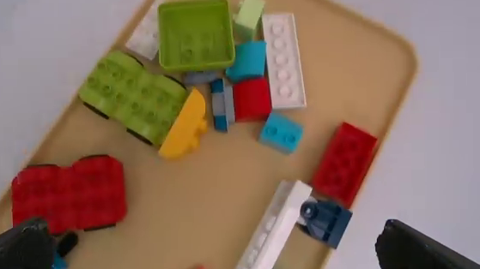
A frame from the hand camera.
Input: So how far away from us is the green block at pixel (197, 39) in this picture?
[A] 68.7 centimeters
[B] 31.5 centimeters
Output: [B] 31.5 centimeters
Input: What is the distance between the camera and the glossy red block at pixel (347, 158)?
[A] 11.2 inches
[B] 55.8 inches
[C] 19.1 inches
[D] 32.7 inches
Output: [A] 11.2 inches
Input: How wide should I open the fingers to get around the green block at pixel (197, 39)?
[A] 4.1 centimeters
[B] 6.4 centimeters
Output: [B] 6.4 centimeters
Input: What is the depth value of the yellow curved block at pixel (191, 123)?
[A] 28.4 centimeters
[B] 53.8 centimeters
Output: [A] 28.4 centimeters
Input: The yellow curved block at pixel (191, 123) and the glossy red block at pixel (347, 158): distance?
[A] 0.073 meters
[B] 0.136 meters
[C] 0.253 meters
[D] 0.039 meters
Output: [B] 0.136 meters
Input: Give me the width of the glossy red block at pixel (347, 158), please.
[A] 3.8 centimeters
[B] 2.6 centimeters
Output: [A] 3.8 centimeters
